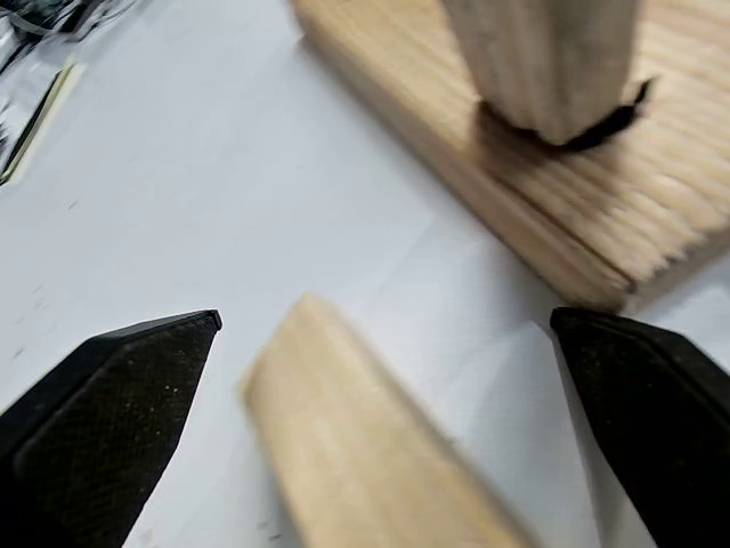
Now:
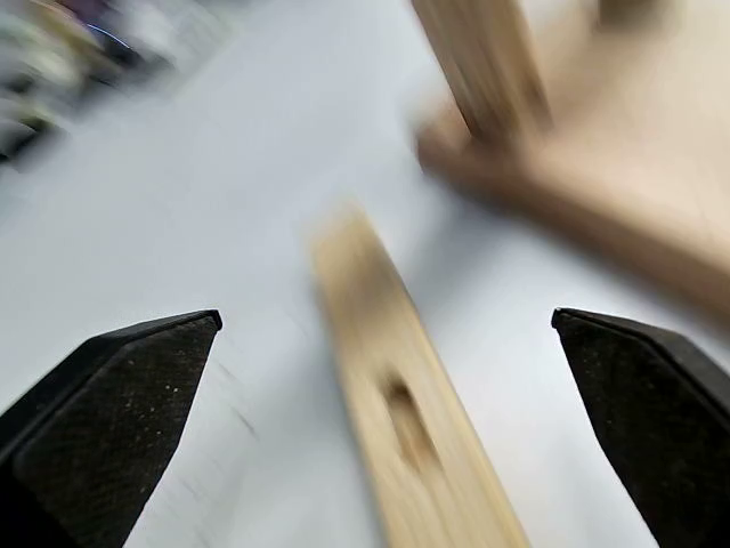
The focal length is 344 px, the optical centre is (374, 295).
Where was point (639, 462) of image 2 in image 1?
on the gripper
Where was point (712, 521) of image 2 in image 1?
on the gripper
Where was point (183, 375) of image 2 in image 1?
on the gripper
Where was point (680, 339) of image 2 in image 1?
on the gripper
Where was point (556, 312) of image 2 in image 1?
on the gripper
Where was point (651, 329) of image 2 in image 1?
on the gripper
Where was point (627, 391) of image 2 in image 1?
on the gripper
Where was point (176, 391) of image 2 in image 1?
on the gripper
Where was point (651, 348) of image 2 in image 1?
on the gripper
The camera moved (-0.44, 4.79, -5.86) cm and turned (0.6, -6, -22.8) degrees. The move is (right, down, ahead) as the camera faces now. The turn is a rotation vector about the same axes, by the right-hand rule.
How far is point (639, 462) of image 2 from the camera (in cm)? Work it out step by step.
In image 1: it moves with the camera, so can't triangulate
Estimated depth ≈ 6.7 cm
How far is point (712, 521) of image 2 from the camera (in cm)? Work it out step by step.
In image 1: it moves with the camera, so can't triangulate
Estimated depth ≈ 5.2 cm
